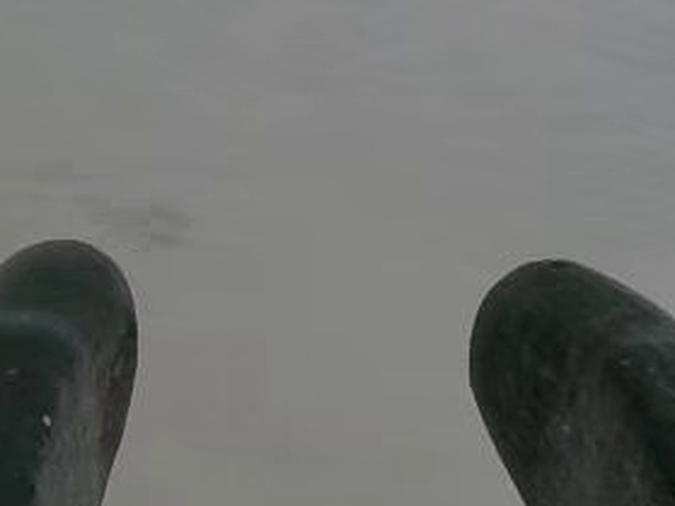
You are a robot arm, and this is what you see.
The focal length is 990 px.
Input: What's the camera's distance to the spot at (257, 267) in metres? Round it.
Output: roughly 0.32 m
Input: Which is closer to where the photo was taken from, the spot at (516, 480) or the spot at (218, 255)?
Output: the spot at (516, 480)
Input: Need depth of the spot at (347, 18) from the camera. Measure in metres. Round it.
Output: roughly 0.28 m
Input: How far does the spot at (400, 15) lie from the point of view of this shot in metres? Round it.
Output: roughly 0.28 m
